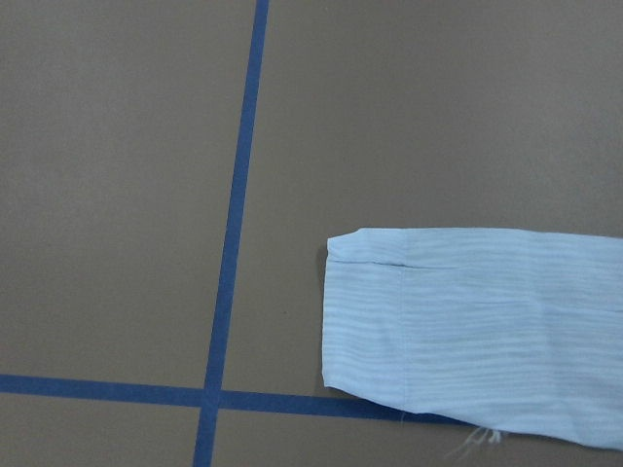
Can you measure pixel <17, 19> to pixel <535, 283>?
A. 0.425 m
B. 0.086 m
C. 0.249 m
D. 0.146 m
A
Is the gap between the camera and pixel <266, 449> smaller than 0.5 m?
A. No
B. Yes
B
How far does the camera sit from pixel <236, 176>?
A. 0.094 m
B. 0.170 m
C. 0.306 m
C
Depth reading at pixel <535, 283>?
A. 1.225 m
B. 2.555 m
C. 0.588 m
D. 0.282 m
D
Tell me the distance from the camera to pixel <530, 38>.
A. 0.594 m
B. 1.004 m
C. 0.351 m
C
I need to know which of pixel <17, 19> and pixel <532, 337> is farther from the camera.
A. pixel <532, 337>
B. pixel <17, 19>
B
what is distance of pixel <449, 354> to the camera
A. 0.424 m
B. 0.265 m
B
